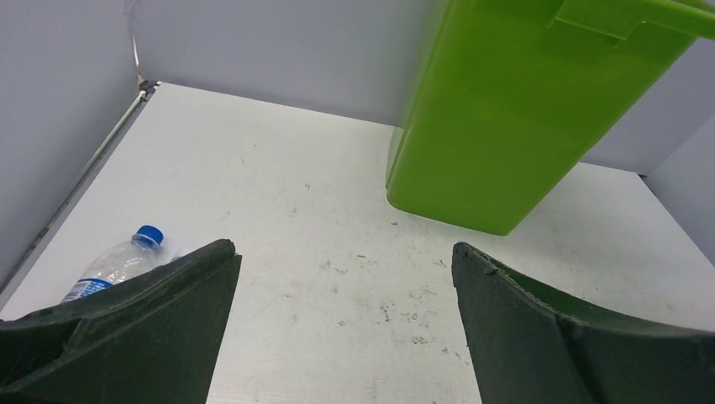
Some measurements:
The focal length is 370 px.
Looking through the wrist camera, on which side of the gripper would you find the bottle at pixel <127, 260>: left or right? left
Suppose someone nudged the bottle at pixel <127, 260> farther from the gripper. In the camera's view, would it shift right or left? left
